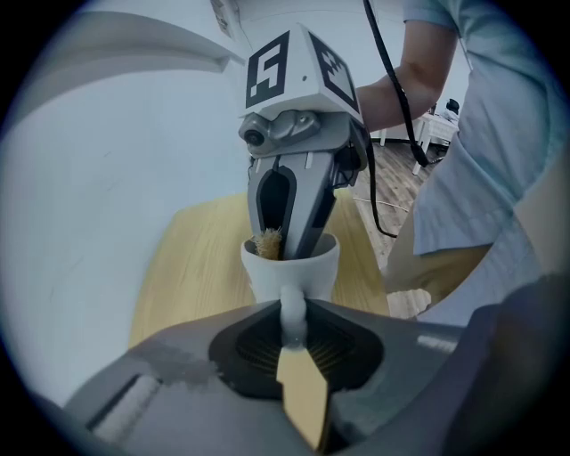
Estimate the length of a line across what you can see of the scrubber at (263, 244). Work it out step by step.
Real size ≈ 2.1 cm
Edges: (255, 244), (280, 244)
Size in pixels = 280 − 255 = 25 px
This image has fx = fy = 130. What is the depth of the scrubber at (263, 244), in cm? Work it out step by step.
Distance from the camera = focal length × real size ÷ size in pixels = 130 × 2.1 ÷ 25 = 10.9 cm
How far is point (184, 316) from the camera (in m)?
0.199
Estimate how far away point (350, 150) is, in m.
0.095
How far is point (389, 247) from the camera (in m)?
0.789
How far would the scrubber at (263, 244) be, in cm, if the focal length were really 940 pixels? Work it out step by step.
Distance from the camera = focal length × real size ÷ size in pixels = 940 × 2.1 ÷ 25 = 79.0 cm
